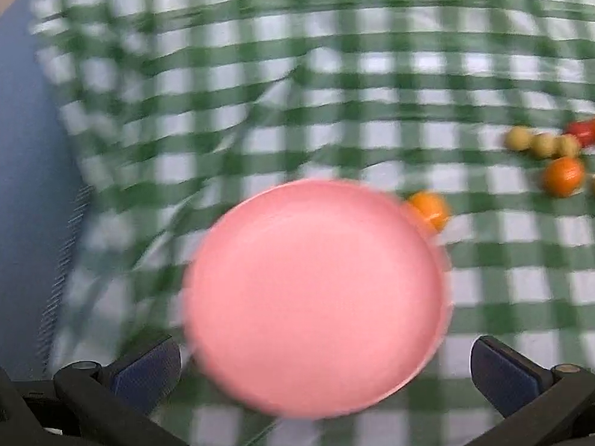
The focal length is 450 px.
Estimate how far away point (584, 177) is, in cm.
40.1
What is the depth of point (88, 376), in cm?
8.5
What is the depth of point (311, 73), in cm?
48.3
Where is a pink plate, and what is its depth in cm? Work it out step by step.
Pixel: (318, 302)
Edge pixels: (184, 309), (447, 288)
Apparent size = √((447 − 184)² + (309 − 288)²) = 264 px
Actual size ≈ 19.8 cm
Distance from the camera = focal length × actual size / apparent size = 450 × 19.8 / 264 = 33.8 cm
